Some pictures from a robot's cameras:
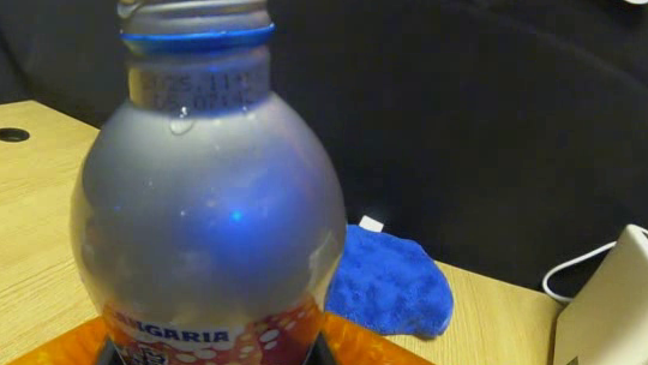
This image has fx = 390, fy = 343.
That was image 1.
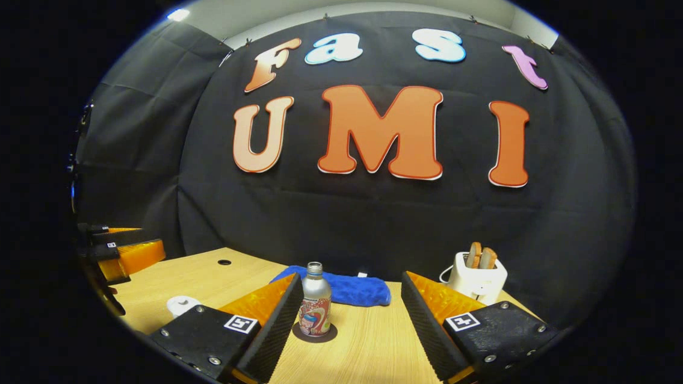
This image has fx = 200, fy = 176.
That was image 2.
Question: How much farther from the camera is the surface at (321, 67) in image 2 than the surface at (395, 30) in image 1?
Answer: 28.2cm

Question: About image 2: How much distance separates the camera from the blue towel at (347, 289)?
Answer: 44.4cm

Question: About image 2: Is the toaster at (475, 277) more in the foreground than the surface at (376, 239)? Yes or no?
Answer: Yes

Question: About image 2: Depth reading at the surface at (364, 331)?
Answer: 29.0cm

